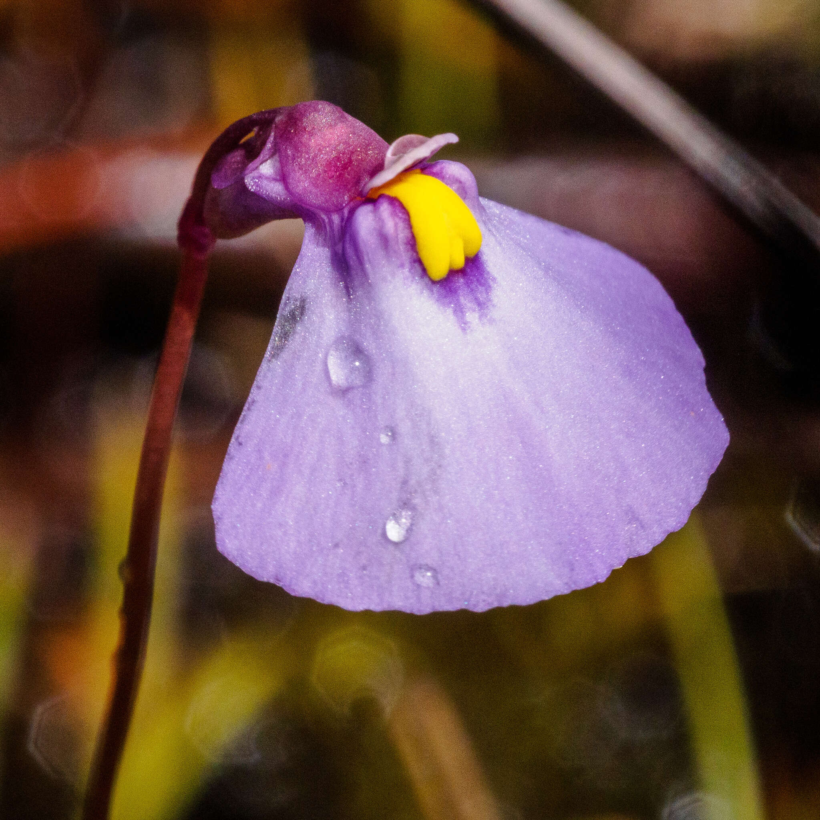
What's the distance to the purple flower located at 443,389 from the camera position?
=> 0.029m.
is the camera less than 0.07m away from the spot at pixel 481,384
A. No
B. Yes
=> B
